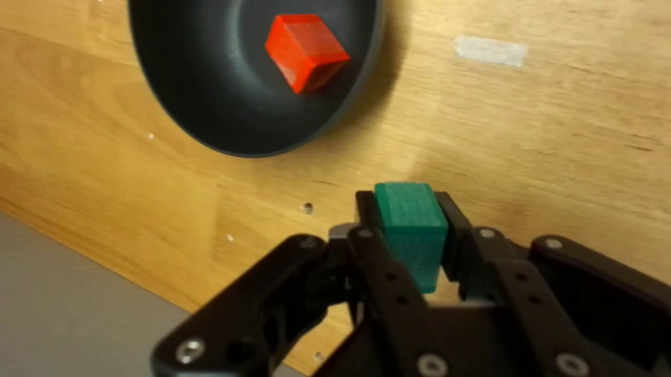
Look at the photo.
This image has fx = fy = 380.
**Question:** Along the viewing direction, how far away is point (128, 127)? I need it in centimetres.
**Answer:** 35.1 cm

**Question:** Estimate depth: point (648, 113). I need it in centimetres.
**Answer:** 21.1 cm

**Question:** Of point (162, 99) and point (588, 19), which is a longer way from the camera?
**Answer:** Point (162, 99)

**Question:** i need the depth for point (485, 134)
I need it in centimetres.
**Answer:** 24.5 cm

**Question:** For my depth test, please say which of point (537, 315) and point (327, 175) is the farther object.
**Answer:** Point (327, 175)

